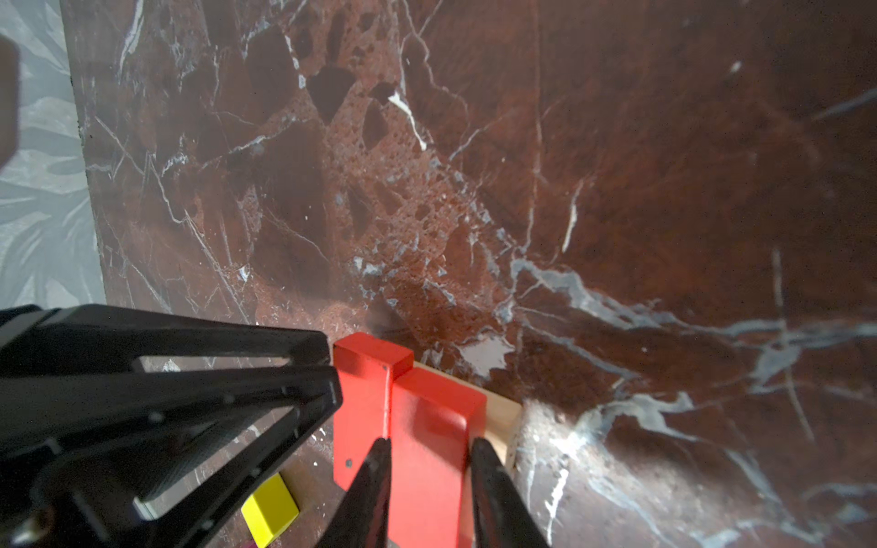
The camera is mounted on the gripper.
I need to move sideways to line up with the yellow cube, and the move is 0.10m left.
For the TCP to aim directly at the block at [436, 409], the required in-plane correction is 0.00m right and 0.01m up.
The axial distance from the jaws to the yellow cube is 0.05m.
